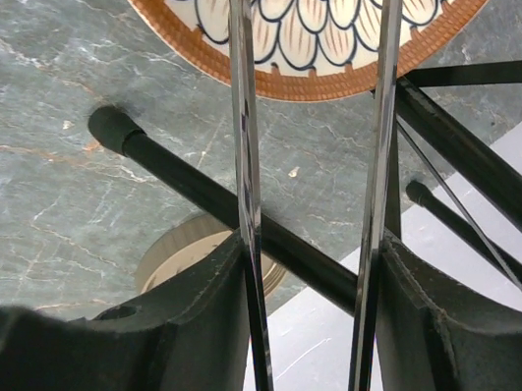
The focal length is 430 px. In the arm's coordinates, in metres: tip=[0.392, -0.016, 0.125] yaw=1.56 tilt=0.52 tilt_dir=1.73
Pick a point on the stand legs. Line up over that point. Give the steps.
Stand legs: at (511, 201)
Where the gripper would land: (204, 76)
Gap right in the picture ≈ 0.090 m
Gap up in the picture ≈ -0.020 m
Picture right, in the arm's axes = (cos(yaw), sin(yaw)) = (cos(1.56), sin(1.56)) = (0.011, 1.000)
Picture up, in the arm's axes = (-sin(yaw), cos(yaw)) = (-1.000, 0.011)
Move = gap right × picture right + gap up × picture up = 0.090 × (0.011, 1.000) + (-0.020) × (-1.000, 0.011) = (0.021, 0.090) m
New position = tip + move = (0.392, -0.016) + (0.021, 0.090) = (0.413, 0.074) m
Distance to move = √(0.021² + 0.090²) = 0.092 m
Lined up already (within 0.02 m)? 0.092 ≥ 0.02, so no
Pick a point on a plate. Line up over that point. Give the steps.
Plate: at (315, 5)
Where the gripper would land: (204, 76)
Gap right in the picture ≈ 0.057 m
Gap up in the picture ≈ 0.031 m
Picture right, in the arm's axes = (cos(yaw), sin(yaw)) = (cos(1.56), sin(1.56)) = (0.011, 1.000)
Picture up, in the arm's axes = (-sin(yaw), cos(yaw)) = (-1.000, 0.011)
Move = gap right × picture right + gap up × picture up = 0.057 × (0.011, 1.000) + 0.031 × (-1.000, 0.011) = (-0.030, 0.057) m
New position = tip + move = (0.392, -0.016) + (-0.030, 0.057) = (0.362, 0.041) m
Distance to move = √((-0.030)² + 0.057²) = 0.064 m
Lined up already (within 0.02 m)? 0.064 ≥ 0.02, so no
